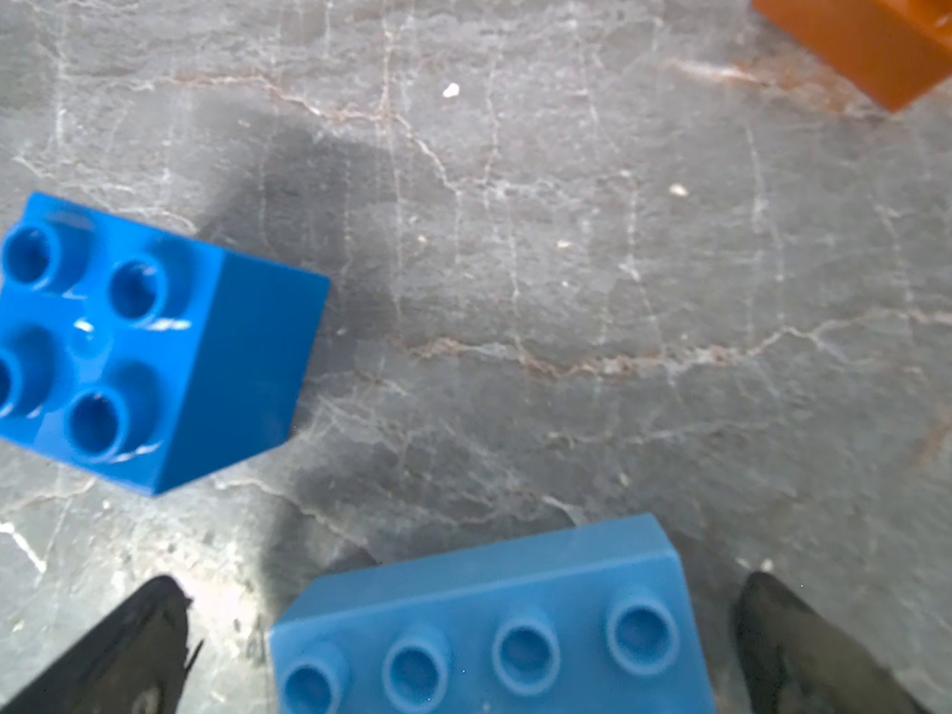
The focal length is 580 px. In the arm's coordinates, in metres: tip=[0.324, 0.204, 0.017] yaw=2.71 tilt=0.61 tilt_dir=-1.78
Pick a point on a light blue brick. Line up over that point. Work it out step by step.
Light blue brick: pixel (504, 667)
Where the gripper would land: (465, 602)
Error right in the image ≈ 0.008 m
Error up in the image ≈ -0.002 m
Image right, in the arm's axes = (cos(yaw), sin(yaw)) = (cos(2.71), sin(2.71)) = (-0.908, 0.418)
Image up, in the arm's axes = (-sin(yaw), cos(yaw)) = (-0.418, -0.908)
Move = error right × image right + error up × image up = 0.008 × (-0.908, 0.418) + (-0.002) × (-0.418, -0.908) = (-0.006, 0.005) m
Target = tip + move = (0.324, 0.204) + (-0.006, 0.005) = (0.318, 0.209) m
Distance to move = √((-0.006)² + 0.005²) = 0.008 m
Lined up before the move (within 0.02 m)? 0.008 < 0.02, so yes
